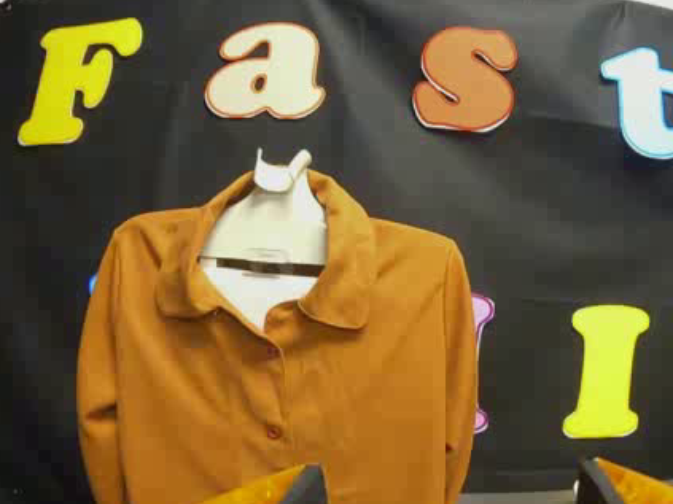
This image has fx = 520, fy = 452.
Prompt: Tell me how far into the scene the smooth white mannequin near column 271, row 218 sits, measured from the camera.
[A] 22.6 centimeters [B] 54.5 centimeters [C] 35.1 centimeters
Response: [B]

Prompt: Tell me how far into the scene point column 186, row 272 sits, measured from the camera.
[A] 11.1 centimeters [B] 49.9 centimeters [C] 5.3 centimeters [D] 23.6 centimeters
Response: [B]

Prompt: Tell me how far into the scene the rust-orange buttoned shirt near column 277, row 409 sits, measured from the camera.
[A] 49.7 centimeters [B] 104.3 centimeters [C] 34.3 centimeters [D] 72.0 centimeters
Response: [A]

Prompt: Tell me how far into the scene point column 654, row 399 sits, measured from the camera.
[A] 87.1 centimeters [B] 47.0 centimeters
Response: [A]

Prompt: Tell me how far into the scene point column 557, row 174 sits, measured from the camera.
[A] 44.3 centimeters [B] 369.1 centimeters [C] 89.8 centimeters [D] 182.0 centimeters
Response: [C]

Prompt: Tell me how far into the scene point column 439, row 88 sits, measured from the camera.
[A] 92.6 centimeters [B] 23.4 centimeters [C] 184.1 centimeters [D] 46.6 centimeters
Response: [A]

